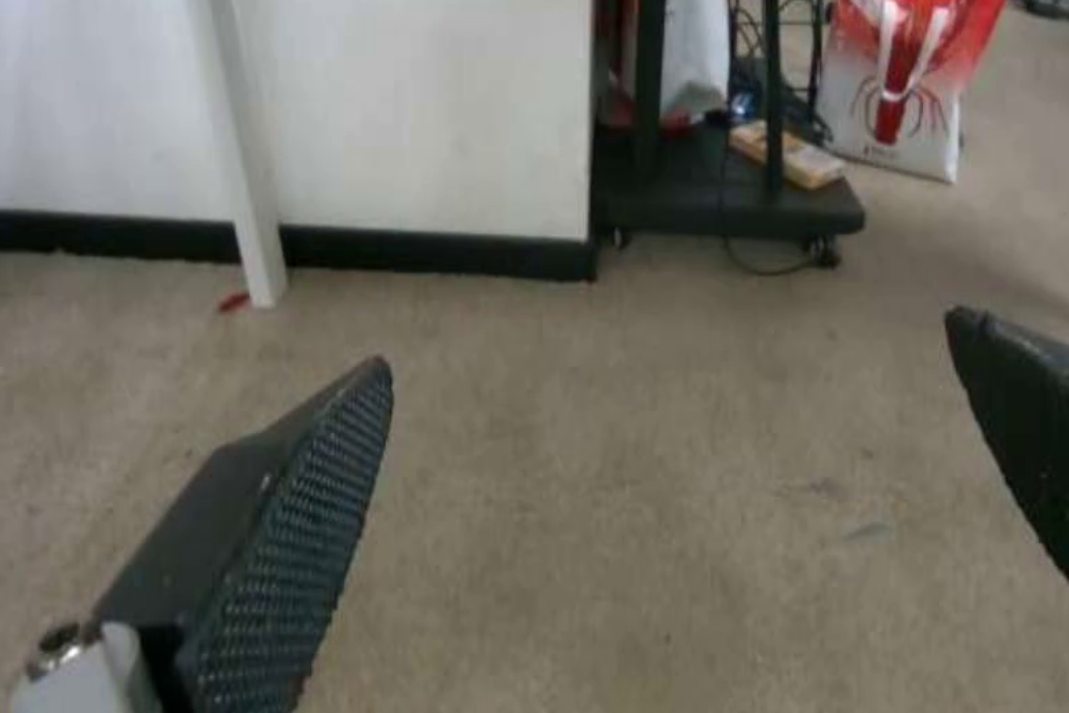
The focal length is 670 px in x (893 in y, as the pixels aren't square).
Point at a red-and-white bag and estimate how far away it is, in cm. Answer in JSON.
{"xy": [914, 18], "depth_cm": 120.0}
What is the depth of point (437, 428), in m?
0.726
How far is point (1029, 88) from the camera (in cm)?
179.3
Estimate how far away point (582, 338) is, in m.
0.853
